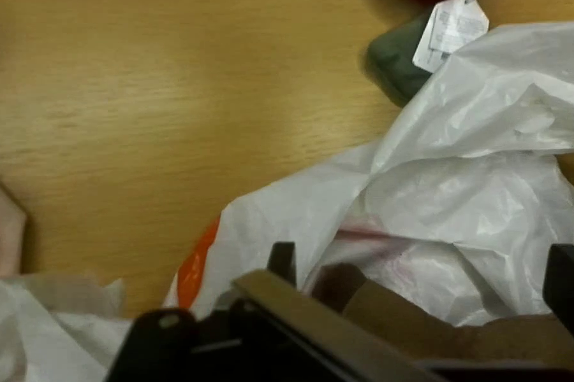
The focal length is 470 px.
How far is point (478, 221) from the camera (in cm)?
25.2
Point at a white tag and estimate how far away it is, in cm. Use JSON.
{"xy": [458, 20], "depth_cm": 28.1}
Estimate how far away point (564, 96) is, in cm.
23.9
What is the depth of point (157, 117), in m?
0.269
